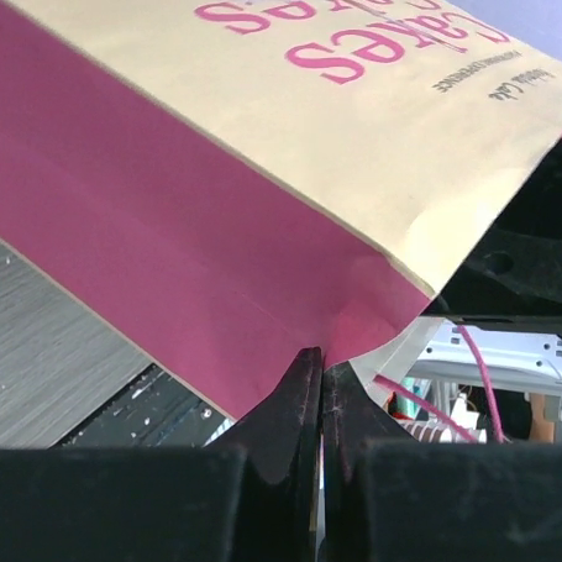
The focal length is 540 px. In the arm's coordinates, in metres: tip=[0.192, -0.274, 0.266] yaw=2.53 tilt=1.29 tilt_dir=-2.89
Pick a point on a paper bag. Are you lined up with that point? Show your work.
Paper bag: pixel (246, 164)
Going straight down, the gripper lands at: (233, 352)
Gap right in the picture ≈ -0.037 m, after correcting for the viewing angle (in raw pixels, the point is right of the landing spot)
Gap up in the picture ≈ 0.047 m
Picture right, in the arm's axes = (cos(yaw), sin(yaw)) = (cos(2.53), sin(2.53)) = (-0.819, 0.574)
Picture up, in the arm's axes = (-sin(yaw), cos(yaw)) = (-0.574, -0.819)
Move = gap right · picture right + gap up · picture up = -0.037 · (-0.819, 0.574) + 0.047 · (-0.574, -0.819) = (0.003, -0.060) m
Goal = tip + move = (0.192, -0.274) + (0.003, -0.060) = (0.195, -0.334) m
Distance to move = √(0.003² + (-0.060)²) = 0.060 m
Lined up (within 0.02 m)? 0.060 ≥ 0.02, so no
